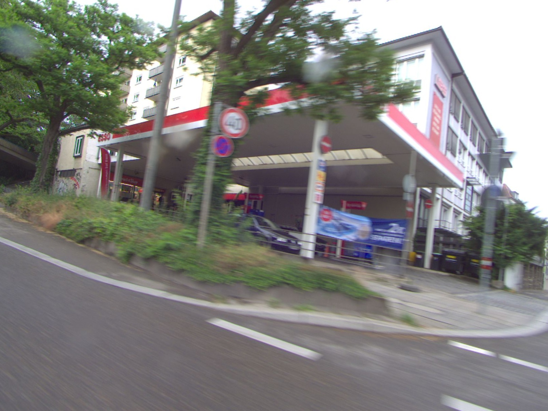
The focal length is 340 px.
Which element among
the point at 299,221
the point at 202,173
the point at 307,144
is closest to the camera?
the point at 202,173

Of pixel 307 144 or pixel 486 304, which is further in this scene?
pixel 307 144

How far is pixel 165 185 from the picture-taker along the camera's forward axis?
37.6m

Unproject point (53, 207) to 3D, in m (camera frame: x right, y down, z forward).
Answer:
(-8.08, 0.07, 12.53)

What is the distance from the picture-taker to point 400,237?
11017 millimetres

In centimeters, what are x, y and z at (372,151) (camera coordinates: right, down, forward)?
(576, -300, 1968)

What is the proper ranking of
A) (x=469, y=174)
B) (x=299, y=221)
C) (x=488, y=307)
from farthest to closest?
(x=469, y=174), (x=299, y=221), (x=488, y=307)

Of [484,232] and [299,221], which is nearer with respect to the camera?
[484,232]

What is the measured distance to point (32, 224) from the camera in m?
12.8

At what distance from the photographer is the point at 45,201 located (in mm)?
13201

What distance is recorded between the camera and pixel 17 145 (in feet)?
133

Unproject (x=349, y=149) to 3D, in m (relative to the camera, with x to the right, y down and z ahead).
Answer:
(3.84, -2.78, 17.29)

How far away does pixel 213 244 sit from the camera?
7.36 metres

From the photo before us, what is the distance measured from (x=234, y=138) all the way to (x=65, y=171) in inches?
1359

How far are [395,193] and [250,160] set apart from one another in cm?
1115

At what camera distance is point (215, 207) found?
25.8 ft

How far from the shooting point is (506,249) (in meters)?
17.8

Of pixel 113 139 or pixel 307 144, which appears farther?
pixel 113 139

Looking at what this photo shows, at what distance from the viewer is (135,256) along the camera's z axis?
763 centimetres

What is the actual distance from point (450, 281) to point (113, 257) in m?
15.8

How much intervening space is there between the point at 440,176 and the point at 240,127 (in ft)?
55.3

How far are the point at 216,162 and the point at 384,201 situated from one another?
20116 millimetres

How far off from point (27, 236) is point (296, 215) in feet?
73.3
